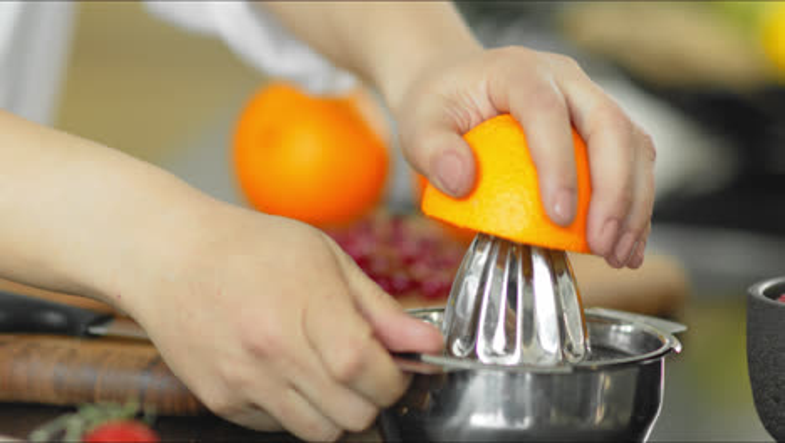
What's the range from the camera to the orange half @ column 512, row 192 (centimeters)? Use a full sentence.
Relative to the camera, the orange half @ column 512, row 192 sits at a depth of 64.7 cm.
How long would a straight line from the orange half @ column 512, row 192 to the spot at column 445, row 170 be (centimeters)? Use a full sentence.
The real-world distance between the orange half @ column 512, row 192 and the spot at column 445, row 170 is approximately 3.3 cm.
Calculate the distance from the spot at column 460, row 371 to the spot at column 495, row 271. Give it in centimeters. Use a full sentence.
The spot at column 460, row 371 and the spot at column 495, row 271 sit about 13.6 cm from each other.
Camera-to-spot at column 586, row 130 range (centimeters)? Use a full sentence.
In this image, the depth of the spot at column 586, row 130 is roughly 67.7 cm.
